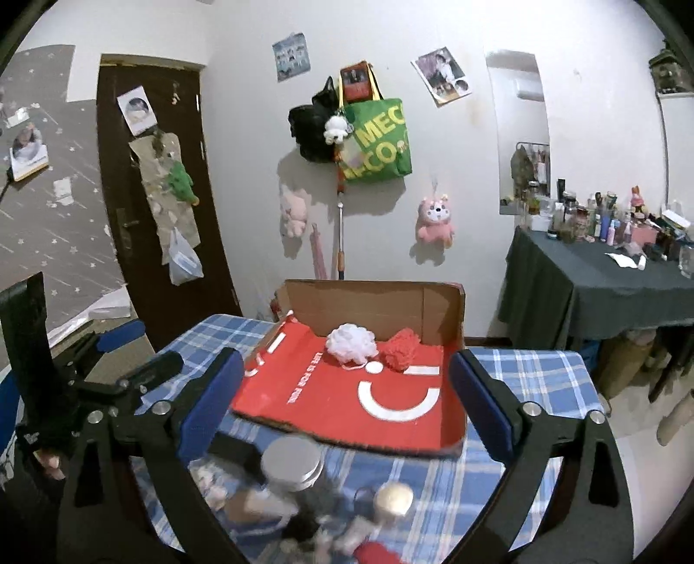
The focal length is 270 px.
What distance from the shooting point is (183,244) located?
1.288 metres

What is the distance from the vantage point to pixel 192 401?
0.068 m

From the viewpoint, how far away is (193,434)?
61mm

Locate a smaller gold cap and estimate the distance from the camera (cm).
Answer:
[394,499], 18.6 cm

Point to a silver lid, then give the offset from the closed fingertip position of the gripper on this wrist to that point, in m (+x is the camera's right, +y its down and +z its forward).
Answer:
[293, 462], offset (-0.047, 0.131, 0.067)

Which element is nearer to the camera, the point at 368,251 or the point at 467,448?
the point at 467,448

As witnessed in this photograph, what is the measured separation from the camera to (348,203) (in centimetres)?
137.5

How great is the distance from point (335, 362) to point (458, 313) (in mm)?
249

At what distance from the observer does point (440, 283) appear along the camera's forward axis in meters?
0.451

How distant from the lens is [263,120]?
1310 millimetres

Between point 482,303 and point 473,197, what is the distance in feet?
1.953

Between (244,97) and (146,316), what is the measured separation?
1.385 meters

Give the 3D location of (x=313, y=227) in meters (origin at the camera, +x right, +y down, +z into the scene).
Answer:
(-0.172, -0.278, 1.472)

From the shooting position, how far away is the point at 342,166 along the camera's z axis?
3.729 feet

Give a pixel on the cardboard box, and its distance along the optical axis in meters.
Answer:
(378, 304), 0.506 meters

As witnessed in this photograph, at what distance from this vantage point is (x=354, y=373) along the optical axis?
0.463 meters

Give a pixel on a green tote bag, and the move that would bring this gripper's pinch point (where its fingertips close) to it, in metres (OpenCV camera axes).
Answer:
[375, 143], offset (0.129, -0.592, 0.889)

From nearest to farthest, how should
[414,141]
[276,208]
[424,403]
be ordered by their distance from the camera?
1. [424,403]
2. [414,141]
3. [276,208]

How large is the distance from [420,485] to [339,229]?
4.313ft

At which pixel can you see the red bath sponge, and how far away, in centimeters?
[401,348], 44.8 centimeters

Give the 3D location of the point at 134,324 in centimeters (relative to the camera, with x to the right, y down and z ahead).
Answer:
(-20.6, 4.7, 20.1)

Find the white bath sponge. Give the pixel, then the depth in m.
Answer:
[352,343], 0.456 m

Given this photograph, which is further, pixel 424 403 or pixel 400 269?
pixel 400 269
